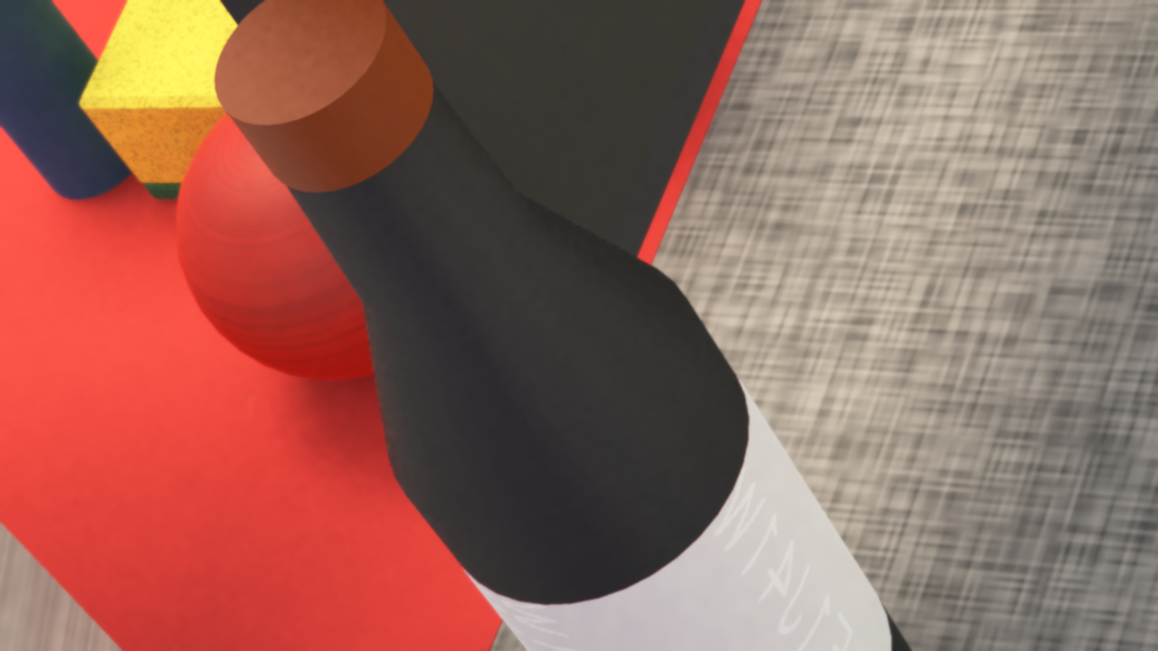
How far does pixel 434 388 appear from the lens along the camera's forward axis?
0.581 m

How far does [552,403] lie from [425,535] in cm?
21.4

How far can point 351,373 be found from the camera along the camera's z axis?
0.806 metres

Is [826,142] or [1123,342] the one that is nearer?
[1123,342]

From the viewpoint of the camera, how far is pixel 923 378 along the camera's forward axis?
0.760m

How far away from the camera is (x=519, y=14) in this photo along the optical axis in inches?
25.84

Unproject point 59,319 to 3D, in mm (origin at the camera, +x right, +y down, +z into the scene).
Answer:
(-131, -1, 884)

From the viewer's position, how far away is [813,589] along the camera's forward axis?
0.639 m

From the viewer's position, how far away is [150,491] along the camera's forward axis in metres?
0.835

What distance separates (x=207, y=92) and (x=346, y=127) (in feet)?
1.040

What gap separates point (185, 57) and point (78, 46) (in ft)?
0.125

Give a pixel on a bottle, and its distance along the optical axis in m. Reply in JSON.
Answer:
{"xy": [538, 372], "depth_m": 0.579}

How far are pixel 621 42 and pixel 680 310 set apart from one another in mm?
100

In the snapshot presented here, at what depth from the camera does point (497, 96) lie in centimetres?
65.1

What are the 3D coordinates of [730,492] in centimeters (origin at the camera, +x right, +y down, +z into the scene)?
(2.6, 2.9, 61.0)

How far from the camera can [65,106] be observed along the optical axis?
34.80 inches

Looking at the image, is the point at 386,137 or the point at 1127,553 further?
the point at 1127,553

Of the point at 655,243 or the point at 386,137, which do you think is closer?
the point at 386,137
